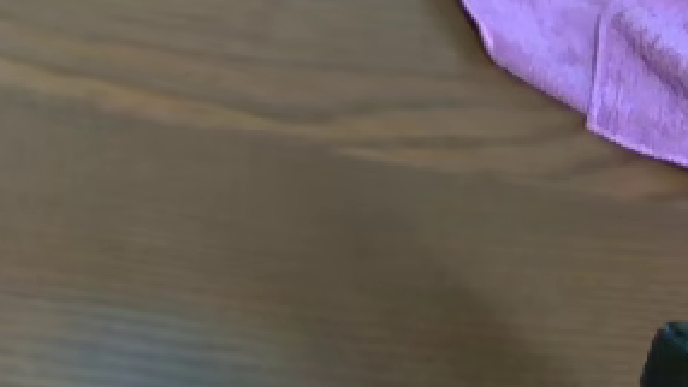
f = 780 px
Query: Distance, point (x=25, y=171) to point (x=316, y=162), in cm?
Result: 11.6 cm
Query: What's the straight distance from point (x=590, y=222) over to point (x=126, y=277), in cm?
Result: 19.4 cm
Query: Point (x=126, y=277) — depth, in cm?
Result: 26.8 cm
